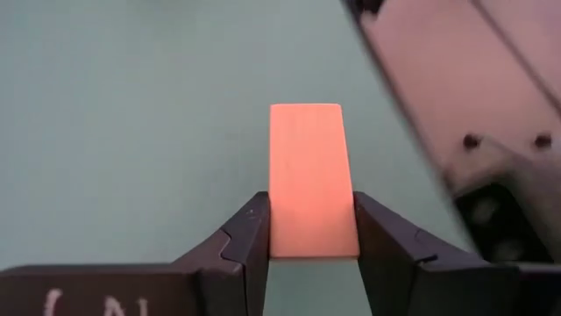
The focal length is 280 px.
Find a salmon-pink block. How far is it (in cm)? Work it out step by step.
Location: (310, 188)
Opposite edges: (269, 181), (349, 180)
Size in pixels = sqrt((349 - 269)^2 + (181 - 180)^2) = 80 px
Physical size ≈ 2.8 cm
Distance = focal length * physical size / size in pixels = 280 * 2.8 / 80 = 9.8 cm
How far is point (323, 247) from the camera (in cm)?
8.9
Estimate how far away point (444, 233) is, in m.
0.15
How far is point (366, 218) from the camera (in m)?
0.09
